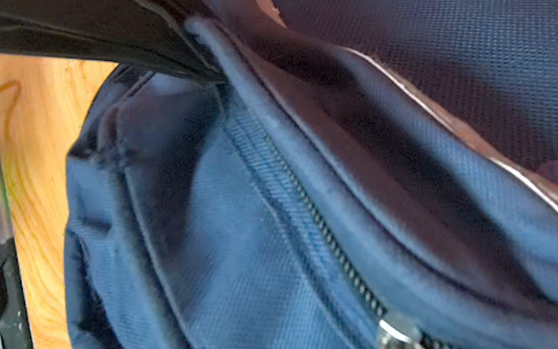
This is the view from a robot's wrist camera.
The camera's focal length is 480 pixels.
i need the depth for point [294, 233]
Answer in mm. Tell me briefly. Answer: Roughly 122 millimetres.
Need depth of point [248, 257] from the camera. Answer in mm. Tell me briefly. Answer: The depth is 111 millimetres.
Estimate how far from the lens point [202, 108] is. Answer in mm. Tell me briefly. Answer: Approximately 160 millimetres.
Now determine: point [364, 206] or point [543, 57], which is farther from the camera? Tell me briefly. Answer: Point [543, 57].
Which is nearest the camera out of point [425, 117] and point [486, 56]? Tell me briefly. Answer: Point [425, 117] sits closer.
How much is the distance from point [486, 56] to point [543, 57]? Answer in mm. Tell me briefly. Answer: Best guess: 18 millimetres.
